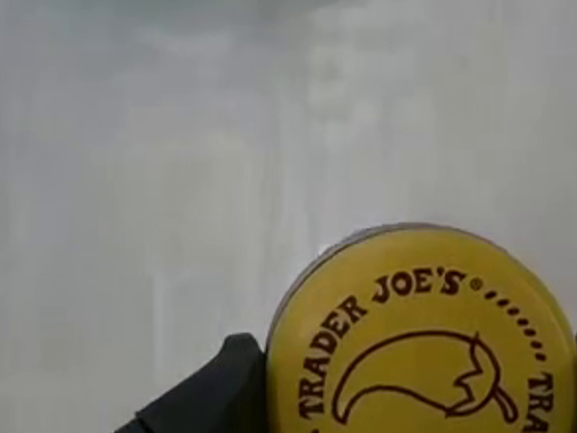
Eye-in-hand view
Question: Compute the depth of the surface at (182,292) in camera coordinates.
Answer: 27.4 cm.

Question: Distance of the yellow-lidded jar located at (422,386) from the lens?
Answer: Depth: 8.8 cm.

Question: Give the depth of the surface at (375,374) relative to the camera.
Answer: Depth: 8.9 cm.

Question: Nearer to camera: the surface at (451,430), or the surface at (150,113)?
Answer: Closer: the surface at (451,430)

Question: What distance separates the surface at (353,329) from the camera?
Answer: Its depth is about 9.0 cm.

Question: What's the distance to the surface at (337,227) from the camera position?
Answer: 26.2 cm.

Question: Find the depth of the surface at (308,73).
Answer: I'd say 26.9 cm.

